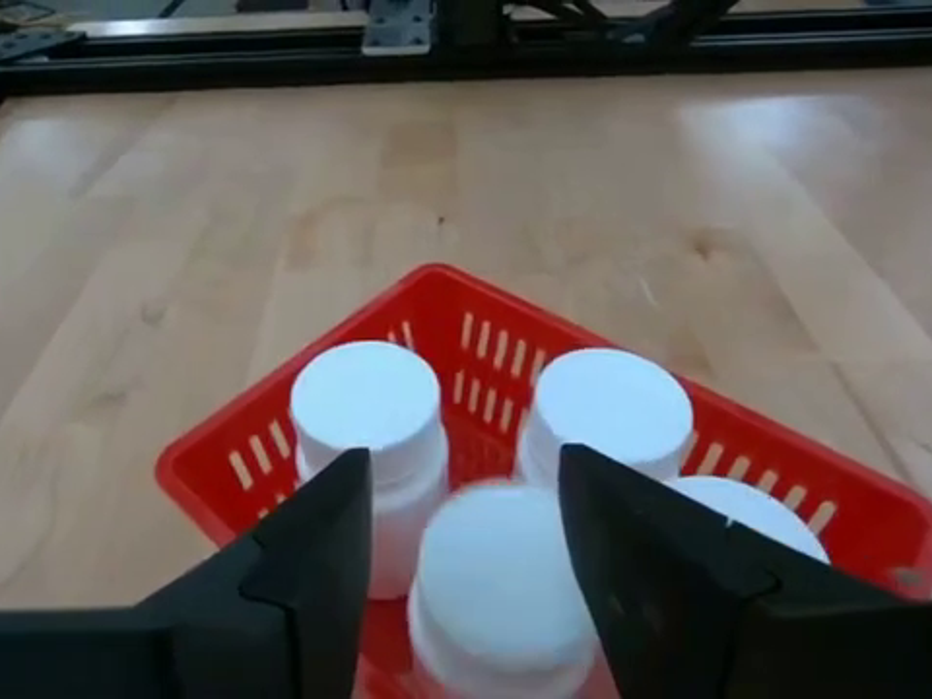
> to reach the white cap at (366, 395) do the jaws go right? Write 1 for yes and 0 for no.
0
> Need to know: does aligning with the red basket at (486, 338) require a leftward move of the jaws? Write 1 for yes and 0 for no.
0
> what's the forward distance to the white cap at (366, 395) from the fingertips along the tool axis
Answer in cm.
4.2 centimeters ahead.
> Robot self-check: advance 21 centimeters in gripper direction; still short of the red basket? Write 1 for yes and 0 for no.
0
